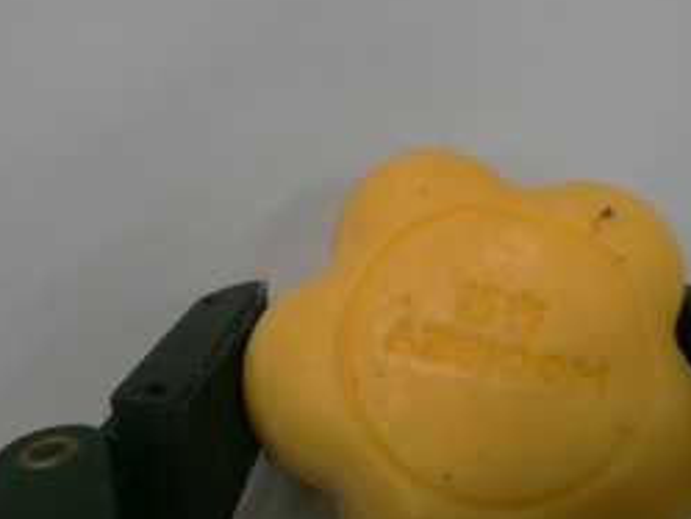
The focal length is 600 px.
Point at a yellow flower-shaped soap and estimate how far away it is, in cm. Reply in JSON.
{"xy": [475, 392], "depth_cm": 6.7}
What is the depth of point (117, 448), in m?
0.067
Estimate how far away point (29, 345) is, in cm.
11.0
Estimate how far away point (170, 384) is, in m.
0.068
